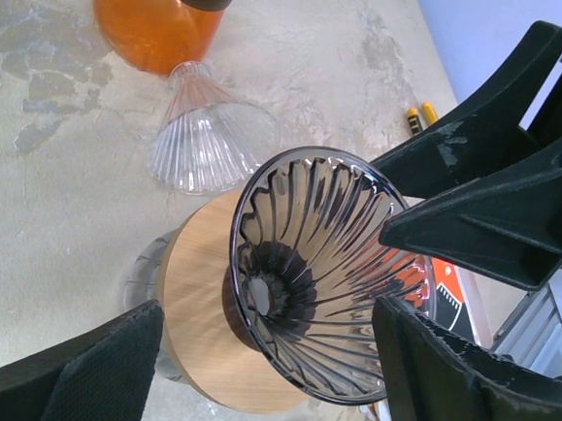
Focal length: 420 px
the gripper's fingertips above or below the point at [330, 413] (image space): above
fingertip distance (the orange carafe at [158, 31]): 23.8cm
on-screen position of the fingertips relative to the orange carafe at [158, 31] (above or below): below
